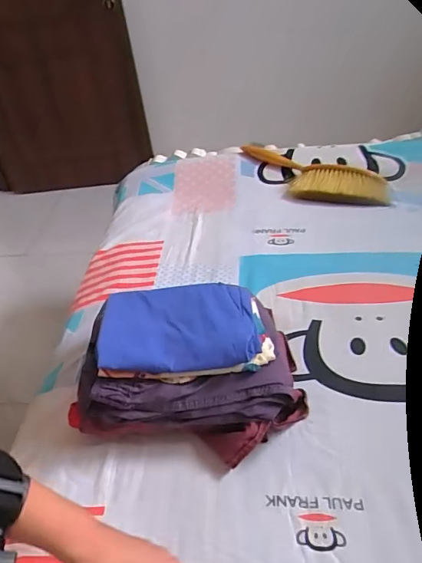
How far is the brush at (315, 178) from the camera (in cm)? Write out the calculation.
Edge pixels: (244, 154), (389, 186)
Actual span across the line of sight ≈ 36.9 cm
Apparent span = sqrt((389 - 244)^2 + (186 - 154)^2) = 148 px
Focal length ≈ 440 px
Distance from the camera = focal length * actual span / apparent span = 440 * 36.9 / 148 = 109.7 cm
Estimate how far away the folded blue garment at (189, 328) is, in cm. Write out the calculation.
Edge pixels: (95, 343), (263, 329)
Actual span across the line of sight ≈ 23.4 cm
Apparent span = sqrt((263 - 95)^2 + (343 - 329)^2) = 169 px
Distance from the camera = focal length * actual span / apparent span = 440 * 23.4 / 169 = 60.9 cm
